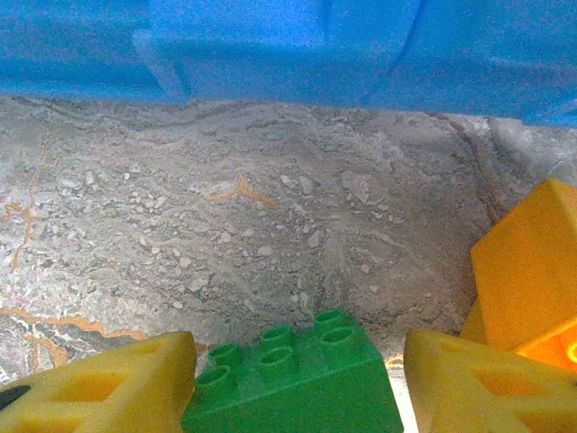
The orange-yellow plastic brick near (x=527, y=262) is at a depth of 8.7 centimetres.
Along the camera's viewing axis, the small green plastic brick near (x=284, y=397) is 7.8 centimetres out.
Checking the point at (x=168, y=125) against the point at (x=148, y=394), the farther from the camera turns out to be the point at (x=168, y=125).
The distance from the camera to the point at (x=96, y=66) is 7.0 centimetres.
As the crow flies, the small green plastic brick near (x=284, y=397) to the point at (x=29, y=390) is 4.9 centimetres.
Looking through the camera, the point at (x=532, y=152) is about 11.2 centimetres away.
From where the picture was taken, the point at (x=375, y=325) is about 11.1 centimetres away.
